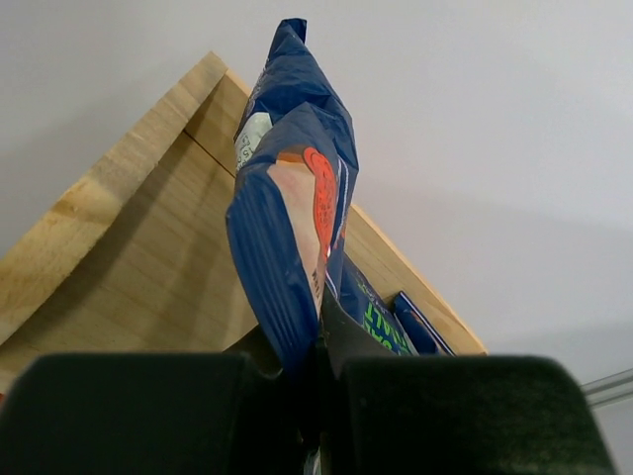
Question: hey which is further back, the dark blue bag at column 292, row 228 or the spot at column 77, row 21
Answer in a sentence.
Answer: The spot at column 77, row 21, it's more distant.

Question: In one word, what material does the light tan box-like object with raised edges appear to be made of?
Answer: Wood

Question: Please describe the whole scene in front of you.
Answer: Your dark gripper is holding a crinkled blue plastic packet with white and orange-red markings. Behind it is a light wooden box or tray with more blue packaging near its edge, set against a plain pale surface.

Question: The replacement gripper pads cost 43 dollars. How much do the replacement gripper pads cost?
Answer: The replacement gripper pads cost 43 dollars.

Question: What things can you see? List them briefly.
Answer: Blue packets, a wooden box or tray, dark gripper fingers, a pale surface.

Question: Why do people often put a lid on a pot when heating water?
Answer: A lid traps heat and steam, so the water boils faster.

